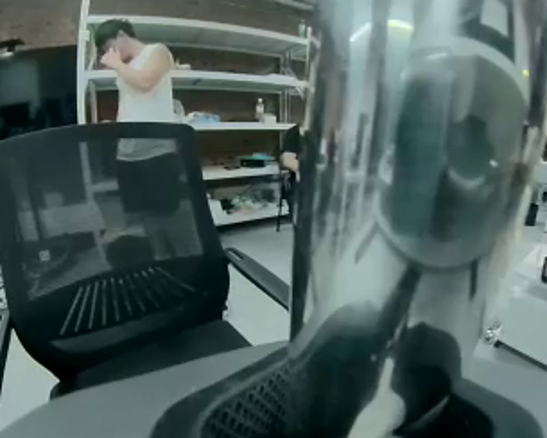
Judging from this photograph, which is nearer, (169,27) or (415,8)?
(415,8)

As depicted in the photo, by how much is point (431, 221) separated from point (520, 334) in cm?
152.4

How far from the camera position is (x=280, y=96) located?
3130mm

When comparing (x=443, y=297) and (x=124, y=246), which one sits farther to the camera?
(x=124, y=246)

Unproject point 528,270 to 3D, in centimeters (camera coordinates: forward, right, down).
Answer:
(96.1, 123.0, 27.5)

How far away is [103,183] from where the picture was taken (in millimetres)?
615

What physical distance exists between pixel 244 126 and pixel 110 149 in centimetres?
197.9

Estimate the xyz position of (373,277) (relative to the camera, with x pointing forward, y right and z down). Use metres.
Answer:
(0.070, 0.027, 0.016)

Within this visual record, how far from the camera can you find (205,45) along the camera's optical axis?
2632 mm

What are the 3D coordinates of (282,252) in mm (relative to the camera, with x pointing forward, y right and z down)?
(2312, 71, 281)

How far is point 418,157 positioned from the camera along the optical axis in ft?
0.210

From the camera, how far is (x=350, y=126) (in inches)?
2.80

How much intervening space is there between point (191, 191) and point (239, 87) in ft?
8.139

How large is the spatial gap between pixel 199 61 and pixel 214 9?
638mm

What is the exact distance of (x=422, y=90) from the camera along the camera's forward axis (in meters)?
0.062

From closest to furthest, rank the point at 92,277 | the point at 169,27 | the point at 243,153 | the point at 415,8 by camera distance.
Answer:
1. the point at 415,8
2. the point at 92,277
3. the point at 169,27
4. the point at 243,153

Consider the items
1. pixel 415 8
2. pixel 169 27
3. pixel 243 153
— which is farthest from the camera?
pixel 243 153

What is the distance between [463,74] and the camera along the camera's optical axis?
0.057 metres

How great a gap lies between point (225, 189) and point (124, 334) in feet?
8.447

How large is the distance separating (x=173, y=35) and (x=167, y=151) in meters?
2.282

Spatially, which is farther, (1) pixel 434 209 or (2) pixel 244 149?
(2) pixel 244 149

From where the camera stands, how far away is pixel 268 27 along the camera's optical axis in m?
2.867

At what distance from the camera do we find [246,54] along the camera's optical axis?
2854 millimetres
